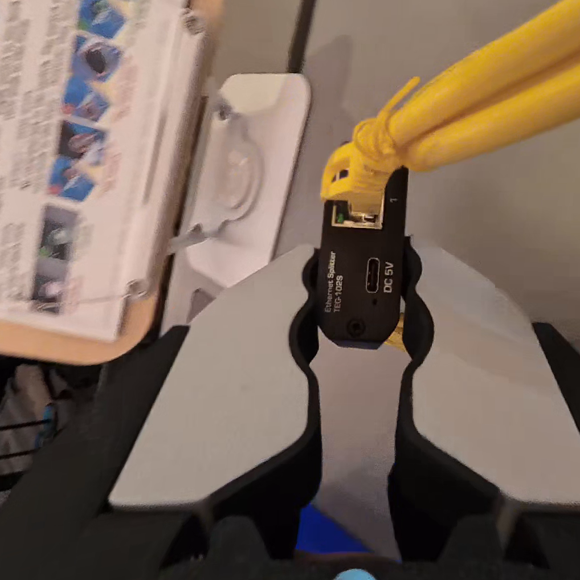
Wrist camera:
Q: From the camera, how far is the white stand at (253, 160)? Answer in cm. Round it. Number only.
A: 48
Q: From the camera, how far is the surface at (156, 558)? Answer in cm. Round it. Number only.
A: 6
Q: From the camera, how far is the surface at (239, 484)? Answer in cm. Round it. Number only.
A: 7
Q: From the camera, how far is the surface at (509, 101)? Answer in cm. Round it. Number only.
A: 6
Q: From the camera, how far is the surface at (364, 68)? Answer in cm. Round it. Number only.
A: 38
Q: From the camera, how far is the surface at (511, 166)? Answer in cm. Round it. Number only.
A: 27
